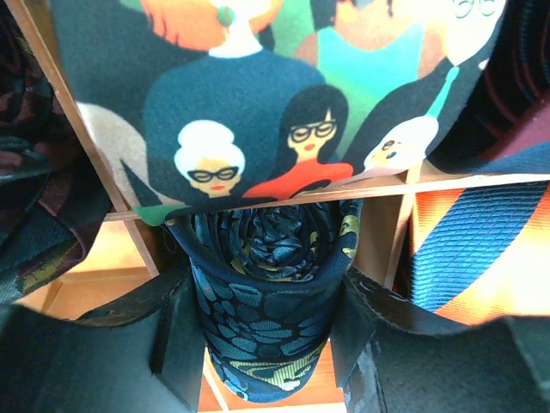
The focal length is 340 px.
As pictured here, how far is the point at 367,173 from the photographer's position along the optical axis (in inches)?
3.11

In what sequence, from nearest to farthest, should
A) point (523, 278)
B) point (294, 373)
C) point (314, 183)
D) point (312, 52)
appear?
point (312, 52) → point (314, 183) → point (523, 278) → point (294, 373)

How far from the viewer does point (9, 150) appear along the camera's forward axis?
64 millimetres

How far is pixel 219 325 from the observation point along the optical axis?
3.97 inches

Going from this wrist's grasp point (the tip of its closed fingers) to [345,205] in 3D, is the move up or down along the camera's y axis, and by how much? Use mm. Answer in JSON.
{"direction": "up", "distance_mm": 21}

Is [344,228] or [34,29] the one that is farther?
[344,228]

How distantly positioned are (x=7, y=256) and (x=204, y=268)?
46 millimetres

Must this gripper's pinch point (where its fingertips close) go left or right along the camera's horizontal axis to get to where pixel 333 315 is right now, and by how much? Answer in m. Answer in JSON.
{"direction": "right", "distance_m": 0.020}

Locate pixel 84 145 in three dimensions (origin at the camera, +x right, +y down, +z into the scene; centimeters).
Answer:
(-4.8, -1.6, 8.3)

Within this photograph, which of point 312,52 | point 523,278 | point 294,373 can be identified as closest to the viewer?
point 312,52

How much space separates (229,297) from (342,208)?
0.148 ft

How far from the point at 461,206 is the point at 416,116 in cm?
5.0

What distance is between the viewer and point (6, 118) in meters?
0.082

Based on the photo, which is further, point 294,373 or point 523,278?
point 294,373

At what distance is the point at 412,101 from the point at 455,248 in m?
0.058

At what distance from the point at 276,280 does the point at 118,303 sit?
0.144ft

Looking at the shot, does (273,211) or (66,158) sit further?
(273,211)

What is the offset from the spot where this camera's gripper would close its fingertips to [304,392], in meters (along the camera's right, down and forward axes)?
(0.020, 0.096, 0.061)

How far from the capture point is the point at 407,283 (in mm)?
109

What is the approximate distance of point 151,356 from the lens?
66 millimetres

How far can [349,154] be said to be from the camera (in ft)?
0.217

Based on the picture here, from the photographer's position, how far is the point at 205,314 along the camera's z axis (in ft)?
0.331

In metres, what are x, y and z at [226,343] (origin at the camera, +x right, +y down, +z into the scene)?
(-0.016, 0.042, 0.105)

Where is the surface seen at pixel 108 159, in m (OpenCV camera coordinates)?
(-0.026, -0.008, 0.052)

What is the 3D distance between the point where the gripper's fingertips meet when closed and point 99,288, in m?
0.105

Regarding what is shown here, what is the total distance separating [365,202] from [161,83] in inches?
4.09

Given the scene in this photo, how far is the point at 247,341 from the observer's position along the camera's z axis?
4.00 inches
